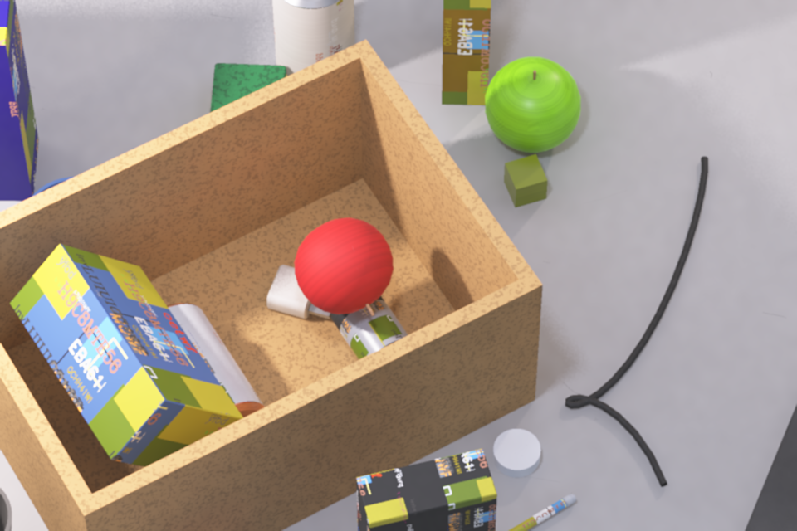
**Question:** How far off is the cube near [525, 181] from whoever took this picture (meters)?
**Answer:** 2.62 m

**Question:** Tell me the distance between the spot at [643, 129] and the box near [122, 356]. Measure in meters.
**Answer:** 0.54 m

**Question:** Estimate depth: the box near [122, 356]. Measure in meters.
**Answer:** 2.37 m

**Question:** does the spot at [56, 515] sit further than 5 m away from the lens
Return a boolean.
**Answer:** false

